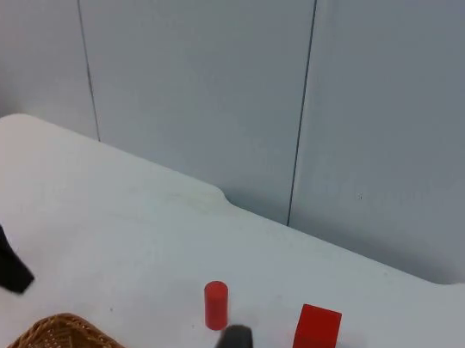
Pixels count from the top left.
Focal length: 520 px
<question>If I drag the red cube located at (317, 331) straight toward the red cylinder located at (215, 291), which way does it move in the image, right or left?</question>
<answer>left</answer>
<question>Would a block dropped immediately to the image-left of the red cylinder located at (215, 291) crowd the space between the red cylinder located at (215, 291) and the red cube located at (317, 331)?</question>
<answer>no</answer>
